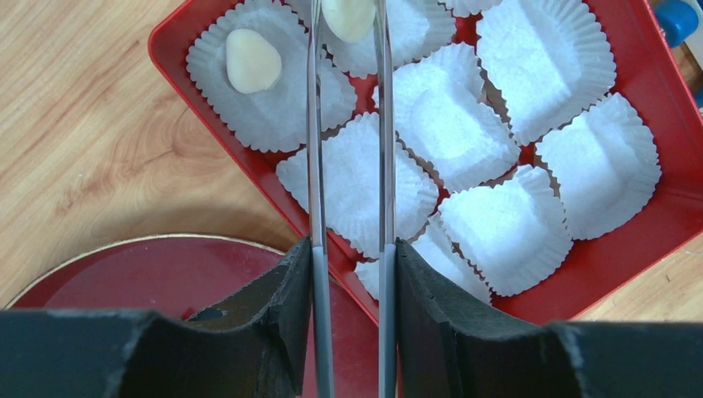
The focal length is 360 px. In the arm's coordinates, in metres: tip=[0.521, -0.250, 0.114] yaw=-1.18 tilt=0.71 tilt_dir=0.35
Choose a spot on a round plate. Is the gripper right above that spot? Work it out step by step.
Round plate: pixel (172, 274)
Where the gripper would land: (349, 206)
Error right in the picture ≈ -0.120 m
Error up in the picture ≈ -0.049 m
Picture right, in the arm's axes = (cos(yaw), sin(yaw)) = (cos(-1.18), sin(-1.18)) = (0.381, -0.925)
Picture up, in the arm's axes = (-sin(yaw), cos(yaw)) = (0.925, 0.381)
Move = error right · picture right + error up · picture up = -0.120 · (0.381, -0.925) + (-0.049) · (0.925, 0.381) = (-0.091, 0.092) m
Target = tip + move = (0.521, -0.250) + (-0.091, 0.092) = (0.430, -0.158) m
Length of the move = √((-0.091)² + 0.092²) = 0.129 m
Lined up (within 0.02 m)? 0.129 ≥ 0.02, so no
